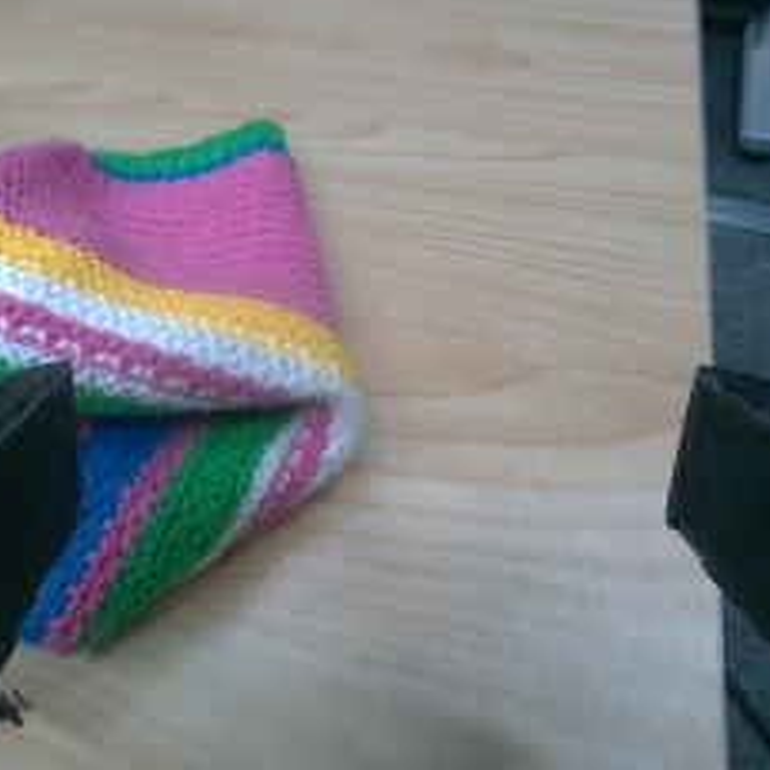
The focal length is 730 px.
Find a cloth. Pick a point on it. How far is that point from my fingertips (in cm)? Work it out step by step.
Where the fingertips would meet: pixel (359, 411), depth ≈ 11.2 cm
Cloth: pixel (101, 351), depth ≈ 13.5 cm
Ahead = object depth - fingertip depth = 13.5 - 11.2 = 2.3 cm
Right of the fingertips ≈ -4.6 cm
Down from the fingertips ≈ -1.0 cm
Distance = sqrt(ahead^2 + right^2 + down^2) = sqrt(2.3^2 + (-4.6)^2 + (-1.0)^2) = 5.2 cm
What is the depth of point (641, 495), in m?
0.161
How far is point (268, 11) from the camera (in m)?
0.326
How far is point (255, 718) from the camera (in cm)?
13.4
